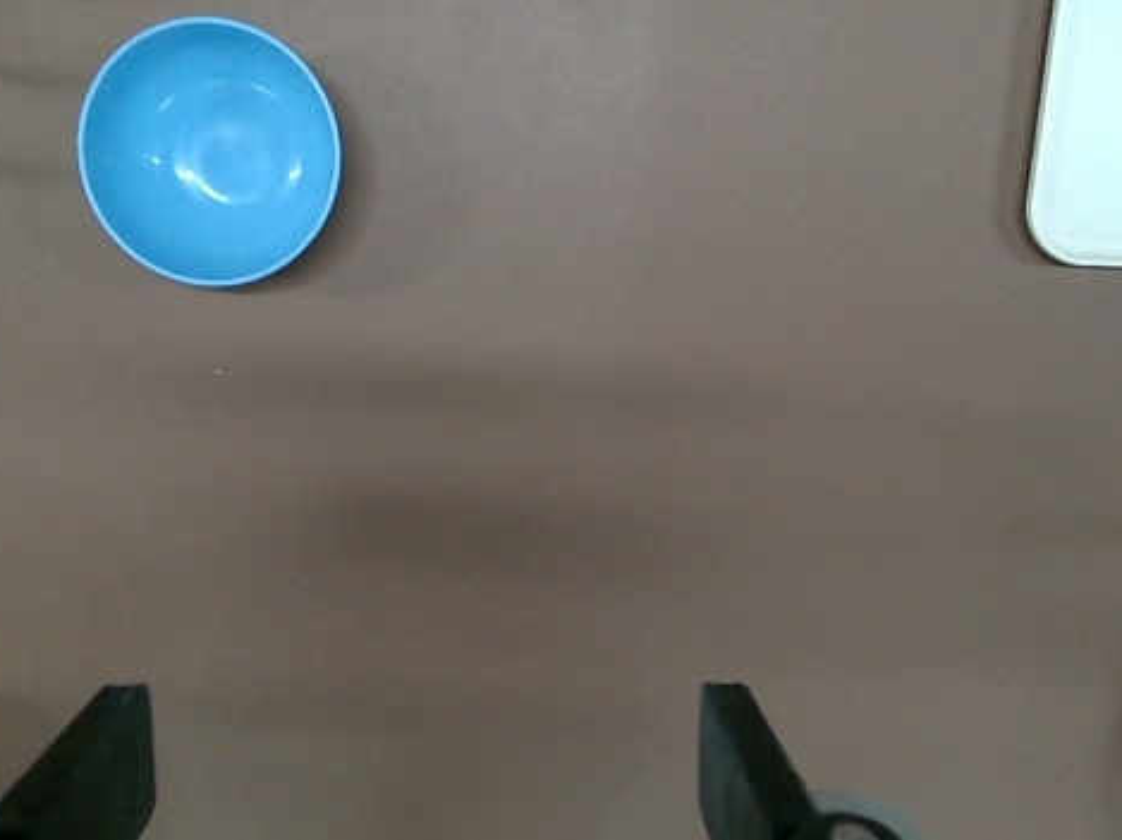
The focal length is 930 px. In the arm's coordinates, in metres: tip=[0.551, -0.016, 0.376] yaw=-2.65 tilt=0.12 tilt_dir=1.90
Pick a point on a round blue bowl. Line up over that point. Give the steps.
Round blue bowl: at (211, 154)
Spot straight below the gripper: (483, 324)
Gap right in the image ≈ -0.148 m
Gap up in the image ≈ 0.099 m
Image right, in the arm's axes = (cos(yaw), sin(yaw)) = (cos(-2.65), sin(-2.65)) = (-0.882, -0.472)
Image up, in the arm's axes = (-sin(yaw), cos(yaw)) = (0.472, -0.882)
Move = gap right * image right + gap up * image up = -0.148 * (-0.882, -0.472) + 0.099 * (0.472, -0.882) = (0.177, -0.017) m
New position = tip + move = (0.551, -0.016) + (0.177, -0.017) = (0.728, -0.033) m
Length of the move = sqrt(0.177^2 + (-0.017)^2) = 0.178 m
Lined up to begin with (within 0.02 m)? 0.178 >= 0.02, so no
